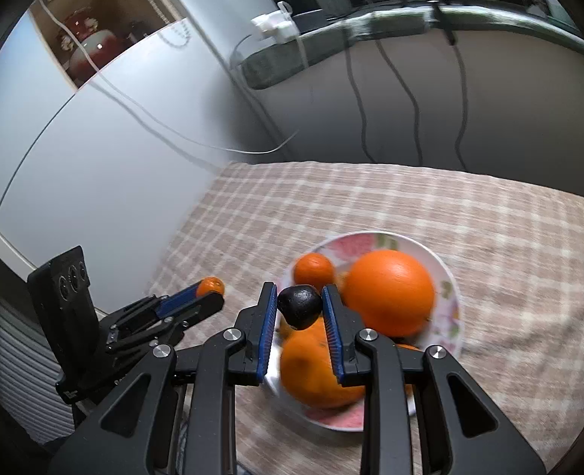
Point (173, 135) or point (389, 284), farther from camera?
point (173, 135)
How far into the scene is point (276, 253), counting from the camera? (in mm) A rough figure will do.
304
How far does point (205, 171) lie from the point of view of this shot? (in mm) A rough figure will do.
507
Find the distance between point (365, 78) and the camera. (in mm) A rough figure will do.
315
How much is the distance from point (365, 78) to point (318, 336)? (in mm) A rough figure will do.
393
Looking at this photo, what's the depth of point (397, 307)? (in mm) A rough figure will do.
138
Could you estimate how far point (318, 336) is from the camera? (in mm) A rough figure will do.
154
